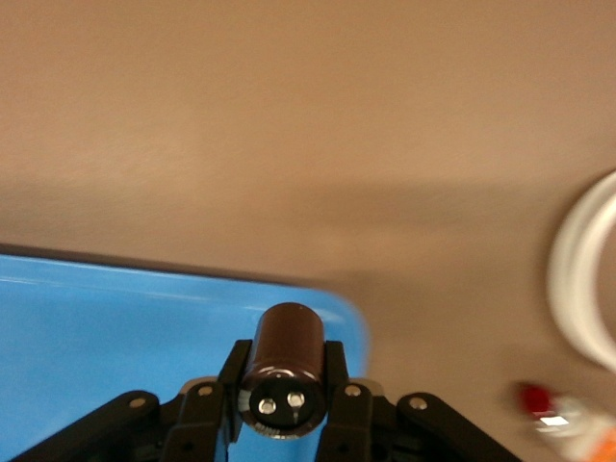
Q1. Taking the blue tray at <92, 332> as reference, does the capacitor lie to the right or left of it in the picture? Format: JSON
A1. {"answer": "right"}

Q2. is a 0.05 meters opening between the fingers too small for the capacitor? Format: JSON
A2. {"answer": false}

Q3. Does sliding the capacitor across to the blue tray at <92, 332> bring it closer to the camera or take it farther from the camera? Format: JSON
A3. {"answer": "farther"}

